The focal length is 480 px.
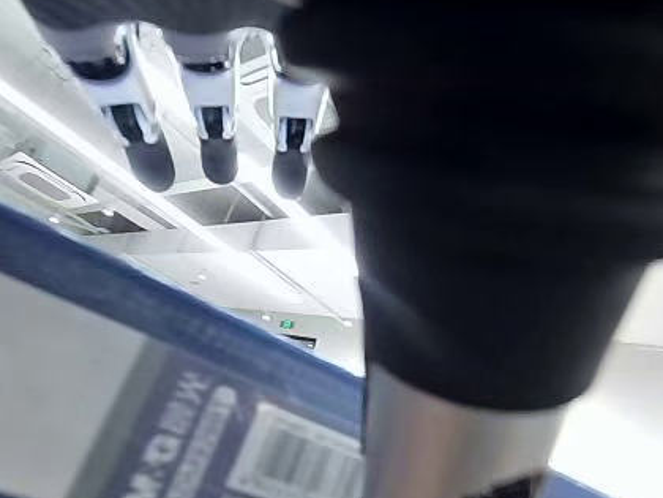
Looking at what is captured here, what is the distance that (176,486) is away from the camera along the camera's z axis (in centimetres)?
6.6

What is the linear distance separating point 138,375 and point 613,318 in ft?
0.20

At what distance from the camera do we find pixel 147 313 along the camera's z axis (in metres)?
0.07

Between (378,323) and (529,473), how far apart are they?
3.2 cm

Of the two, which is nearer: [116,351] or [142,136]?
[116,351]

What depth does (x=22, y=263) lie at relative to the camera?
59mm

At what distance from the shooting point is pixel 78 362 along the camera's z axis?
0.199ft

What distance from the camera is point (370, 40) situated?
0.167 feet

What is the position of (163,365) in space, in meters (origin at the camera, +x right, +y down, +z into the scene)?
(-0.024, 0.017, 0.066)

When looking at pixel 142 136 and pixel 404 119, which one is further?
pixel 142 136

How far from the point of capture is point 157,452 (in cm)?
6.5

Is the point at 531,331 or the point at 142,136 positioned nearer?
the point at 531,331

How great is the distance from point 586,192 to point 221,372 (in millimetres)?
53

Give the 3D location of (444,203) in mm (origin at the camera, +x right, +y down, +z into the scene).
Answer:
(12, -5, 53)

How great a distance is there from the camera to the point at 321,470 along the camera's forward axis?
0.261 feet

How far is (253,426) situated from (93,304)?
3.1 centimetres

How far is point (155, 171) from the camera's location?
17.3 centimetres

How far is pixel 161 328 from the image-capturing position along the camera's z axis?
0.07 meters

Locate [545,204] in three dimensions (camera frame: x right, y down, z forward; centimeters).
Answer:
(2.1, -0.4, 5.0)
